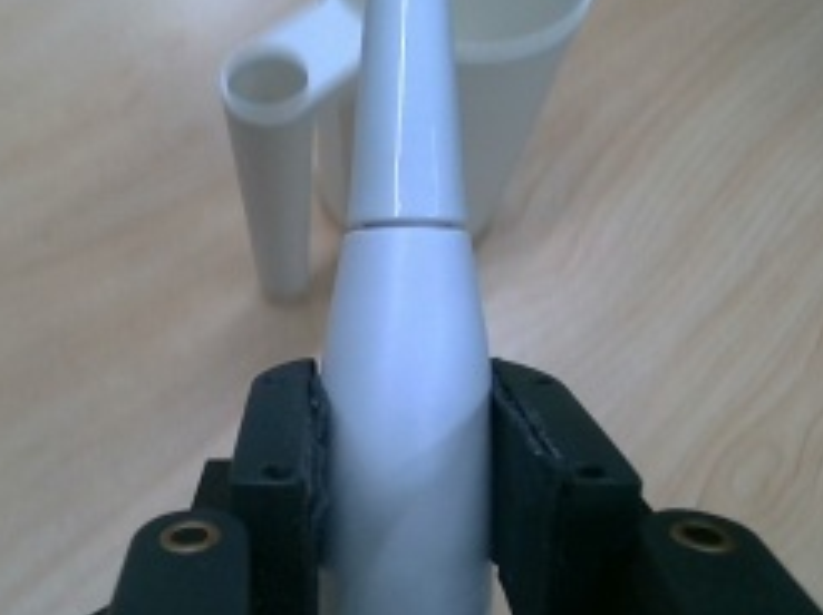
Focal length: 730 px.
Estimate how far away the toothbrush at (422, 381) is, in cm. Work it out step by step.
Physical size ≈ 2.1 cm
Endpoints: (325, 379), (489, 383)
Apparent size = √((489 - 325)² + (383 - 379)²) = 164 px
Depth = focal length · physical size / apparent size = 730 · 2.1 / 164 = 9.3 cm
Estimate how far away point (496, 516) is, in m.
0.09
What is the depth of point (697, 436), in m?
0.24
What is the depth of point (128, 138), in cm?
28.7
